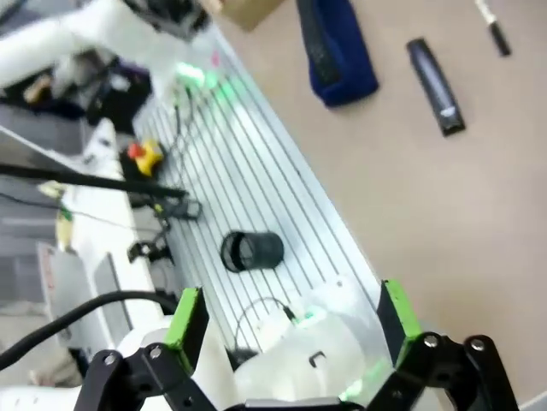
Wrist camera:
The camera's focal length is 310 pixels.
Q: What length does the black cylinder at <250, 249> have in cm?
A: I'd guess 12.4 centimetres.
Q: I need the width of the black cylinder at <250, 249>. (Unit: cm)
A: It measures about 6.9 centimetres.
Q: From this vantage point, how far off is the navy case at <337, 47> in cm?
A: The navy case at <337, 47> sits about 33.7 centimetres away.
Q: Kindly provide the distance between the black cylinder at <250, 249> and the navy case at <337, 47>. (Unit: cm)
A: approx 37.0 centimetres
